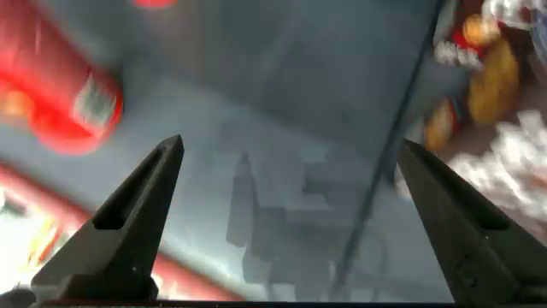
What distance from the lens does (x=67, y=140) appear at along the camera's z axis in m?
0.22

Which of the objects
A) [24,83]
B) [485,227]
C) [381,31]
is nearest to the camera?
[485,227]

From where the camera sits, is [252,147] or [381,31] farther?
[381,31]

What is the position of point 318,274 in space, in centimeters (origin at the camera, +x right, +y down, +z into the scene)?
(3.0, 7.9, 18.3)

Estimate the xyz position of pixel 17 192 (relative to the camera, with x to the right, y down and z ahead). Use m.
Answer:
(-0.191, 0.029, 0.208)

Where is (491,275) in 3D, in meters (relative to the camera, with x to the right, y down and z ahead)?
(0.053, 0.029, 0.067)

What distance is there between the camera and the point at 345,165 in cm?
21.3

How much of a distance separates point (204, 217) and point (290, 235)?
62mm

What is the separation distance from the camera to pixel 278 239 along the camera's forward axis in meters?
0.19

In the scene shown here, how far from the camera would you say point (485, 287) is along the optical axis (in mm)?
70

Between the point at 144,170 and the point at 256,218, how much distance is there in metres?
0.11

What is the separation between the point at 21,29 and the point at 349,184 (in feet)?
0.74

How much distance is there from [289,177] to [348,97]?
8.9 centimetres

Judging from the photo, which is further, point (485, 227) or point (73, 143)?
point (73, 143)

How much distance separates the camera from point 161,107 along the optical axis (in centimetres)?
23.7

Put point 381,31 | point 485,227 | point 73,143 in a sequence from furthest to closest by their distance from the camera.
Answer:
1. point 381,31
2. point 73,143
3. point 485,227

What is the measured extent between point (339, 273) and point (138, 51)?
25.6 cm

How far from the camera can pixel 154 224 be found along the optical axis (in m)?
0.09

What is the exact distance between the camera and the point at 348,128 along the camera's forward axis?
0.743 feet

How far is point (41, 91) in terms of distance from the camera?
0.18 metres

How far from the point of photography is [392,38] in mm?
269

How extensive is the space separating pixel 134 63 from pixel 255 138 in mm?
138
